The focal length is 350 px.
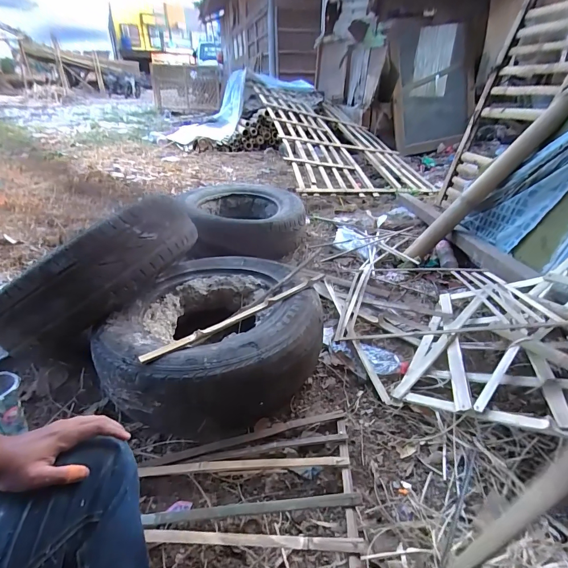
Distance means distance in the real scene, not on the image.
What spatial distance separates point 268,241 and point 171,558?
117.2 centimetres

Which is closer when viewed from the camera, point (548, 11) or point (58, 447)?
point (58, 447)

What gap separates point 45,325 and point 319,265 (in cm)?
100.7

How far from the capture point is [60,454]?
432 mm

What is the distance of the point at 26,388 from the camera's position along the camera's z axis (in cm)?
91.1

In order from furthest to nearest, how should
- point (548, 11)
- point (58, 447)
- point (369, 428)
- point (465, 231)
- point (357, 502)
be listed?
point (548, 11), point (465, 231), point (369, 428), point (357, 502), point (58, 447)

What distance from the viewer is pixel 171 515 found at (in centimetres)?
62.6

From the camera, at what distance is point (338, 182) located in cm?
275.7

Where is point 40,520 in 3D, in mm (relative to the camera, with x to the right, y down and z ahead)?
(-273, 265, 387)

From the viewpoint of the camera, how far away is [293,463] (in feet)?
2.251

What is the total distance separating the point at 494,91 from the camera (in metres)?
2.021

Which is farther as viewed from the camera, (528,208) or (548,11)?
(548,11)

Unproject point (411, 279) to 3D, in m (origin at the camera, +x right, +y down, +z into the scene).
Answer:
(0.530, -0.020, 1.432)

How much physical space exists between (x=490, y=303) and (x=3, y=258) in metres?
1.841

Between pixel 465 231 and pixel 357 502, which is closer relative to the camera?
pixel 357 502

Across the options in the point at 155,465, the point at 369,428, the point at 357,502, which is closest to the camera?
the point at 357,502

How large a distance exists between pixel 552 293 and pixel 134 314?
1083mm

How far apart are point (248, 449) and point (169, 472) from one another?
0.529ft

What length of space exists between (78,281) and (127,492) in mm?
510

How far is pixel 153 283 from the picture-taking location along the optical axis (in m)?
1.062

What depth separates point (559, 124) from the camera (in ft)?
4.340

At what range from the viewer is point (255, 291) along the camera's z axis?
104.1 cm

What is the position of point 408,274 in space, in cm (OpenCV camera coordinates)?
(51.9, -3.9, 143.5)
